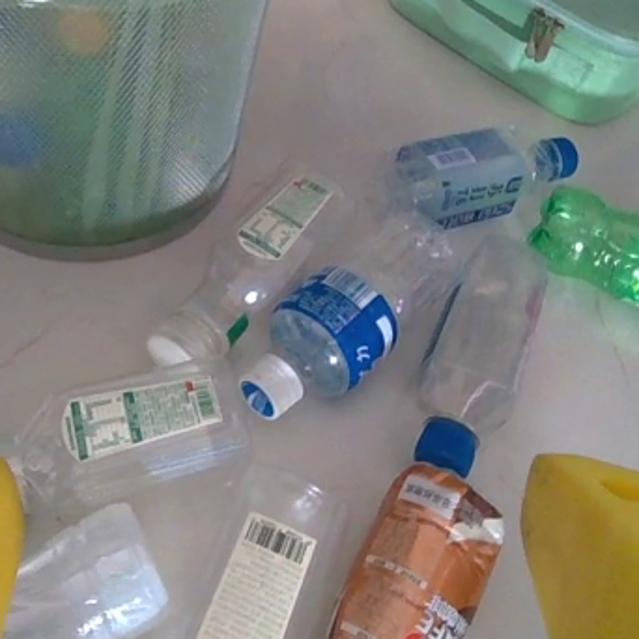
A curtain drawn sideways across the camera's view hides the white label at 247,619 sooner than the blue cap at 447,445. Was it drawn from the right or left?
Left

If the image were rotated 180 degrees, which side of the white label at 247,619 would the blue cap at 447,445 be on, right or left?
Left

